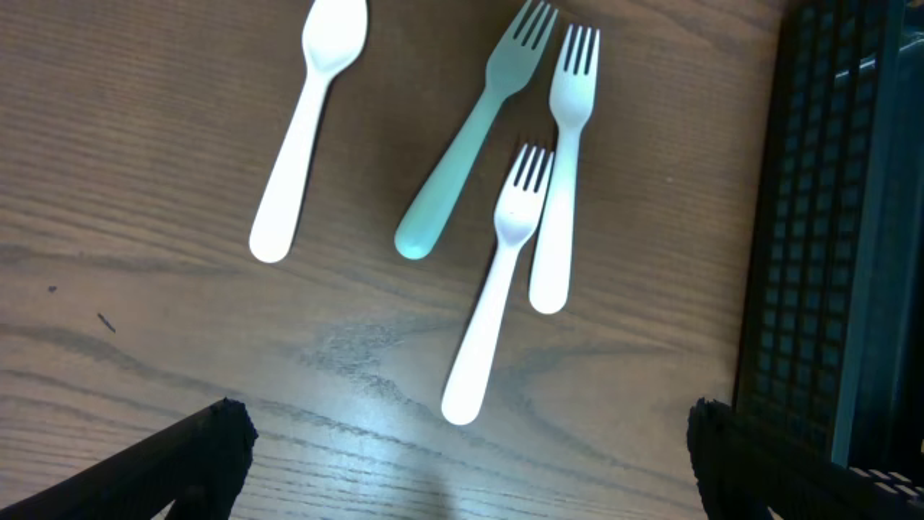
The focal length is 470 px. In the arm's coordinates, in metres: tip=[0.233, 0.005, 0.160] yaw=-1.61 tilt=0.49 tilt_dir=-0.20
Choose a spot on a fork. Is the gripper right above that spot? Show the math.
Fork: pixel (517, 211)
Spot straight below the gripper: (437, 327)
Error right in the image ~ 0.044 m
Error up in the image ~ 0.066 m
Image right, in the arm's axes = (cos(yaw), sin(yaw)) = (cos(-1.61), sin(-1.61)) = (-0.039, -0.999)
Image up, in the arm's axes = (-sin(yaw), cos(yaw)) = (0.999, -0.039)
Move = error right * image right + error up * image up = 0.044 * (-0.039, -0.999) + 0.066 * (0.999, -0.039) = (0.064, -0.047) m
New position = tip + move = (0.233, 0.005) + (0.064, -0.047) = (0.297, -0.042) m
Length of the move = sqrt(0.064**2 + (-0.047)**2) = 0.079 m
Lined up (within 0.02 m)? 0.079 >= 0.02, so no
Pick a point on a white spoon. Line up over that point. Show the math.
White spoon: pixel (341, 44)
Spot straight below the gripper: (437, 327)
Error right in the image ~ -0.054 m
Error up in the image ~ 0.157 m
Image right, in the arm's axes = (cos(yaw), sin(yaw)) = (cos(-1.61), sin(-1.61)) = (-0.039, -0.999)
Image up, in the arm's axes = (-sin(yaw), cos(yaw)) = (0.999, -0.039)
Move = error right * image right + error up * image up = -0.054 * (-0.039, -0.999) + 0.157 * (0.999, -0.039) = (0.159, 0.048) m
New position = tip + move = (0.233, 0.005) + (0.159, 0.048) = (0.392, 0.053) m
Length of the move = sqrt(0.159**2 + 0.048**2) = 0.166 m
Already lined up (within 0.02 m)? 0.166 >= 0.02, so no
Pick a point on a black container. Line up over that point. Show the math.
Black container: pixel (829, 389)
Spot straight below the gripper: (437, 327)
Error right in the image ~ 0.173 m
Error up in the image ~ -0.019 m
Image right, in the arm's axes = (cos(yaw), sin(yaw)) = (cos(-1.61), sin(-1.61)) = (-0.039, -0.999)
Image up, in the arm's axes = (-sin(yaw), cos(yaw)) = (0.999, -0.039)
Move = error right * image right + error up * image up = 0.173 * (-0.039, -0.999) + (-0.019) * (0.999, -0.039) = (-0.026, -0.172) m
New position = tip + move = (0.233, 0.005) + (-0.026, -0.172) = (0.207, -0.167) m
Length of the move = sqrt((-0.026)**2 + (-0.172)**2) = 0.174 m
Already lined up (within 0.02 m)? 0.174 >= 0.02, so no
